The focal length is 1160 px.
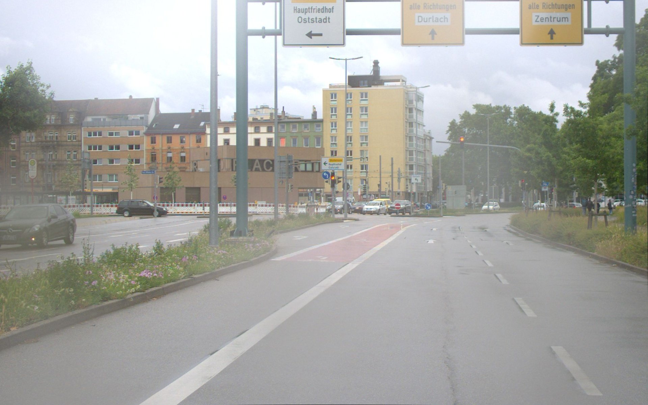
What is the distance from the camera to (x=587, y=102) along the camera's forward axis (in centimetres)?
3849

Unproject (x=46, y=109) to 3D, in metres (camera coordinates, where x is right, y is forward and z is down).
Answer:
(-16.92, 70.98, -5.40)

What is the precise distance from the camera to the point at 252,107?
1260 inches

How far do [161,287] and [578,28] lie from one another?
1865cm

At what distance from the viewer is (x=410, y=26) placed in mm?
31805

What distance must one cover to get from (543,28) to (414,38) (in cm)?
351

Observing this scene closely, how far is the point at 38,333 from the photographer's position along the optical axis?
1107 cm

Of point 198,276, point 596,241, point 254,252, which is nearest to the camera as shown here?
point 198,276

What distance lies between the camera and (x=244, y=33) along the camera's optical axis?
32.0 metres

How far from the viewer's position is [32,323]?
11299mm

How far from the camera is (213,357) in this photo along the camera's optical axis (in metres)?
10.4

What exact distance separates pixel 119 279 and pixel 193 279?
2.63 meters

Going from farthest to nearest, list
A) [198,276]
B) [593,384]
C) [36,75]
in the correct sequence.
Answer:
[36,75] > [198,276] > [593,384]

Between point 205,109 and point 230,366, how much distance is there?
889 inches

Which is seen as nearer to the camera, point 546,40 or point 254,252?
point 254,252

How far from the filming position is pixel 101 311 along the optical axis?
13099 millimetres

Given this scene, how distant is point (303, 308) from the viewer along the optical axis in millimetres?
15035

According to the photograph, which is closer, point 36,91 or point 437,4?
point 437,4

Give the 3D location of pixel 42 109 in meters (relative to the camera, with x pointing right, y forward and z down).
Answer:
(-17.44, 72.06, -5.49)

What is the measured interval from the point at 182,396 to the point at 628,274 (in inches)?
684

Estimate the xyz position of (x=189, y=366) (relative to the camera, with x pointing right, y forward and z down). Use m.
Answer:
(-1.12, 9.81, 1.42)

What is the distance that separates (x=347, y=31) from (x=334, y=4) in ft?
2.62

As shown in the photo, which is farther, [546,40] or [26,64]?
[26,64]
